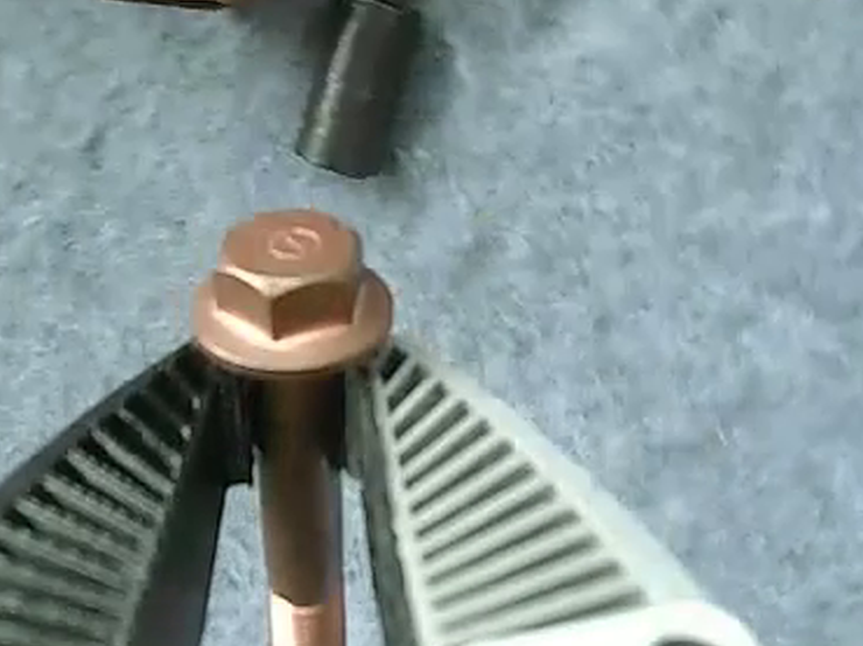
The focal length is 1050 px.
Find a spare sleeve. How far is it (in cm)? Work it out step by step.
Location: (362, 78)
Endpoints: (313, 73), (403, 95)
Size in the image = √((403 − 313)² + (95 − 73)²) = 93 px
Actual size ≈ 1.8 cm
Distance from the camera = focal length × actual size ÷ size in the image = 1050 × 1.8 ÷ 93 = 20.3 cm
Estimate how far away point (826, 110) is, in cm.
18.7
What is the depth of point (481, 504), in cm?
9.3
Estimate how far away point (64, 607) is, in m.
0.082
